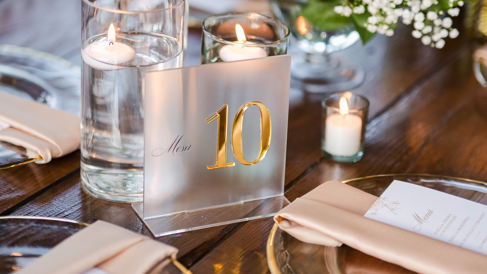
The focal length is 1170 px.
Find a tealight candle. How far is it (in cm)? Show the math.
Location: (344, 127)
Edges: (341, 161), (346, 93)
Size in pixels = √((346 - 341)² + (161 - 93)²) = 68 px
Real size ≈ 6.5 cm
Depth = focal length · real size / size in pixels = 1170 · 6.5 / 68 = 111.8 cm
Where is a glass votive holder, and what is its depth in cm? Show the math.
Location: (242, 37)
Edges: (202, 40), (289, 34)
Size in pixels = √((289 - 202)² + (40 - 34)²) = 87 px
Real size ≈ 7.8 cm
Depth = focal length · real size / size in pixels = 1170 · 7.8 / 87 = 104.9 cm
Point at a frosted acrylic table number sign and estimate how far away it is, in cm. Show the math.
Location: (214, 143)
Edges: (169, 232), (257, 59)
Size in pixels = √((257 - 169)² + (232 - 59)²) = 194 px
Real size ≈ 16.7 cm
Depth = focal length · real size / size in pixels = 1170 · 16.7 / 194 = 100.7 cm
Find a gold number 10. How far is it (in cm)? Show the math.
Location: (239, 135)
Edges: (212, 170), (263, 103)
Size in pixels = √((263 - 212)² + (170 - 103)²) = 84 px
Real size ≈ 7.2 cm
Depth = focal length · real size / size in pixels = 1170 · 7.2 / 84 = 100.3 cm
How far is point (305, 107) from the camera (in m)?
1.240
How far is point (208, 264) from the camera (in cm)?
96.3
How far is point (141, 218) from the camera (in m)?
1.006
